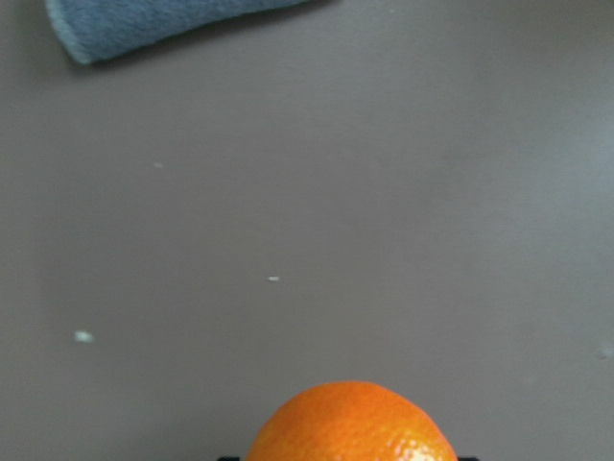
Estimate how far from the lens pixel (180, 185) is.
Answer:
7.5 inches
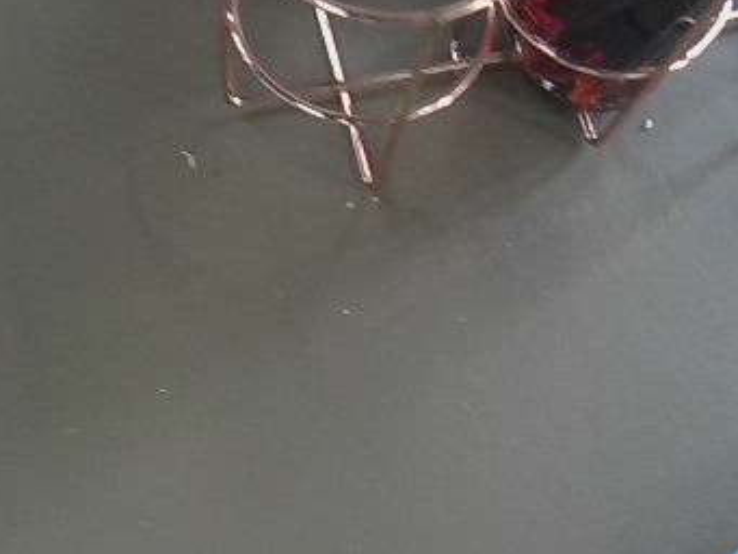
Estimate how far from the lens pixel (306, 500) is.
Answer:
13.1 inches
